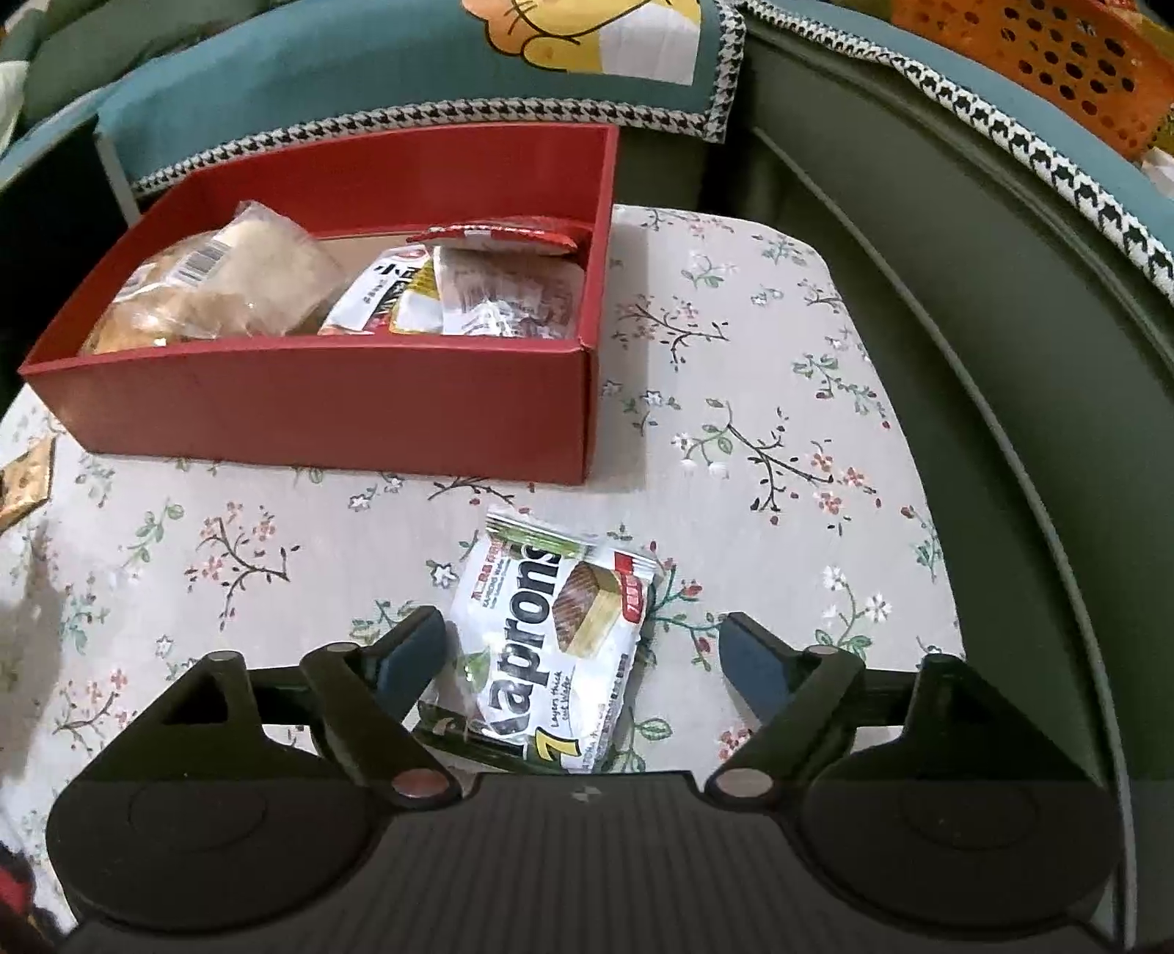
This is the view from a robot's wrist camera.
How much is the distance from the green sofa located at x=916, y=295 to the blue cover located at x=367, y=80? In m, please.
About 0.502m
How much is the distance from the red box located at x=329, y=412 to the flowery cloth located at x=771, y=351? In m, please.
About 0.191m
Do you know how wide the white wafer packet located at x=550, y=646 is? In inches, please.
About 2.2in
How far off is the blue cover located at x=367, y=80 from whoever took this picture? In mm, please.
About 380mm
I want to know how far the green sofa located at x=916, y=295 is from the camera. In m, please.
About 0.288m
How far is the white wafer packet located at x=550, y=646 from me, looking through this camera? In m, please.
About 0.153m
